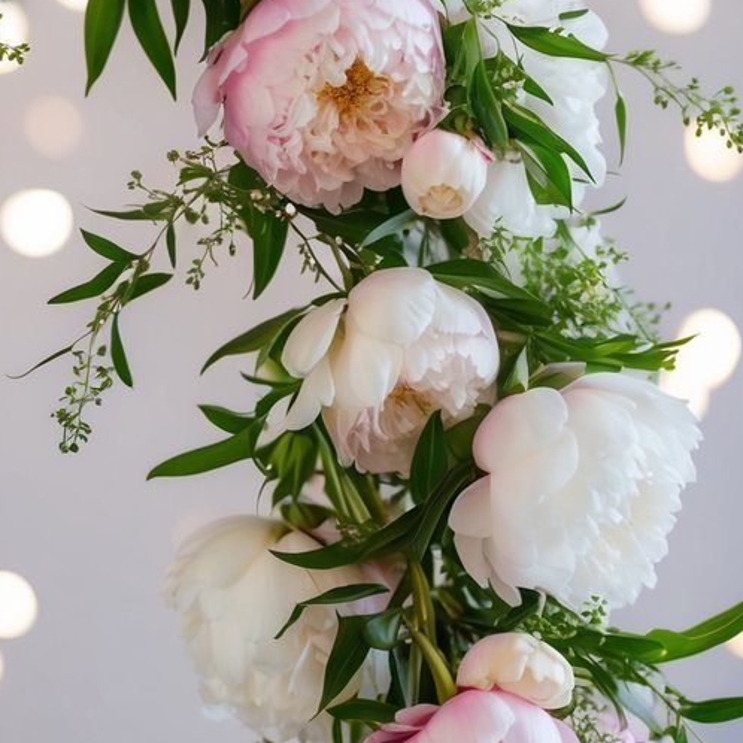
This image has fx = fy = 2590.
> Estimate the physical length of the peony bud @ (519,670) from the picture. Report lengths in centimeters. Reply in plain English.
Measured end to end, the peony bud @ (519,670) is approximately 5.1cm.
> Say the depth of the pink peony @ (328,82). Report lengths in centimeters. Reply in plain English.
The camera depth at the pink peony @ (328,82) is 119.7cm.
